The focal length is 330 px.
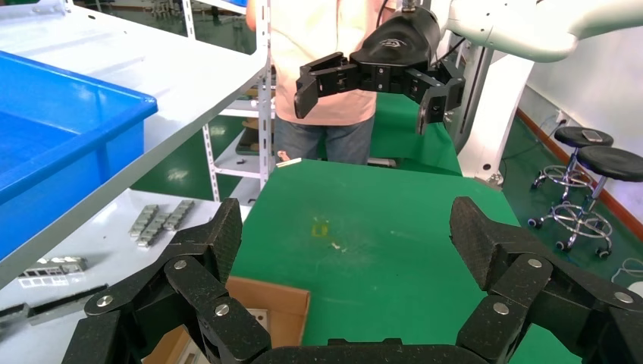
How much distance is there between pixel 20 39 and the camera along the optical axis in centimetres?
59.2

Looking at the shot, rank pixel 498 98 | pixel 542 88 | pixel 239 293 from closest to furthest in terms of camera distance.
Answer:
pixel 239 293 → pixel 498 98 → pixel 542 88

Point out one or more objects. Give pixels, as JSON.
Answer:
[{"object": "person", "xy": [345, 110]}]

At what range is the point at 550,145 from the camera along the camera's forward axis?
301.4 cm

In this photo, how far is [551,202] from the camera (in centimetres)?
234.4

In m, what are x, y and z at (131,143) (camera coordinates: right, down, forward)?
(-0.204, -0.045, 0.351)

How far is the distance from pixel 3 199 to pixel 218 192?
1.71 m

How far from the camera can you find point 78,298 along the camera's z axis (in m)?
0.63

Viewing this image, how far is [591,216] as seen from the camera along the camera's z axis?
2119 millimetres

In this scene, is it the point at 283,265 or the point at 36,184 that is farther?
the point at 283,265

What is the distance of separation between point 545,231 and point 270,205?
6.711 feet

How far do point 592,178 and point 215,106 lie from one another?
2.91 metres

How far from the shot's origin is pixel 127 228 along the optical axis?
835mm

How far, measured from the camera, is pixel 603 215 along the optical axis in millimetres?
2276

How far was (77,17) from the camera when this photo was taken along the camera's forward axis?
776mm

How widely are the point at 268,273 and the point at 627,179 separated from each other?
201.0cm

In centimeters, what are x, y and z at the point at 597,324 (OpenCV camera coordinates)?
(7.8, 3.9, 9.2)

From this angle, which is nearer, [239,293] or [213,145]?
[239,293]
